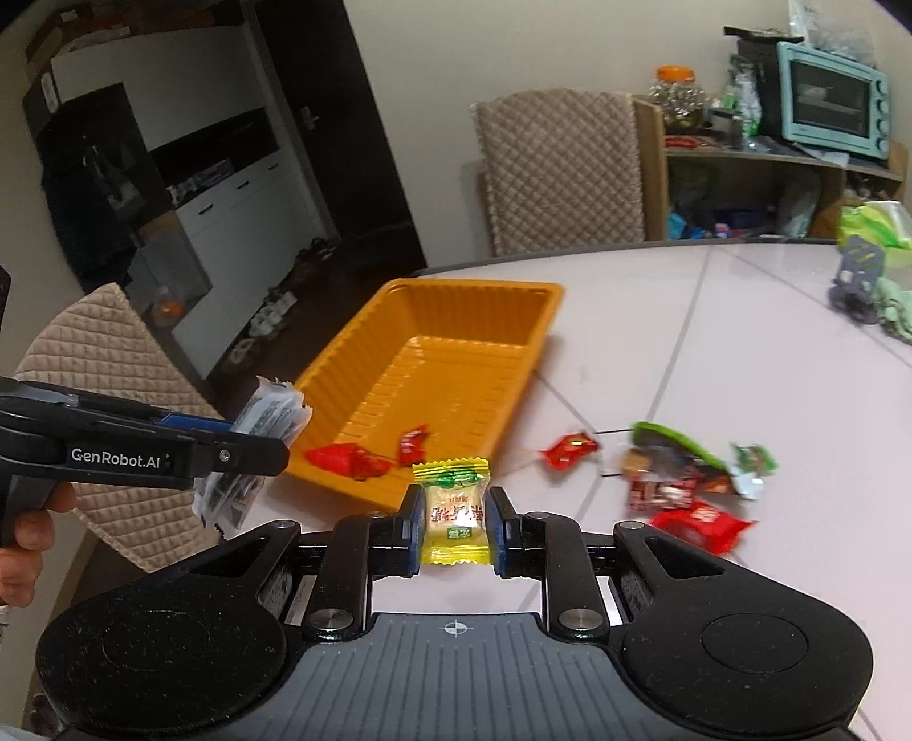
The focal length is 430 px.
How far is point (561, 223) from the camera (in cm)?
110.1
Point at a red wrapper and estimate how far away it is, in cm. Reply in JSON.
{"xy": [562, 456], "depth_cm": 32.0}
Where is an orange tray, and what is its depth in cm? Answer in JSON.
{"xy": [444, 356], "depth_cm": 47.3}
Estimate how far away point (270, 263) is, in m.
2.440
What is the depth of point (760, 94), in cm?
73.4
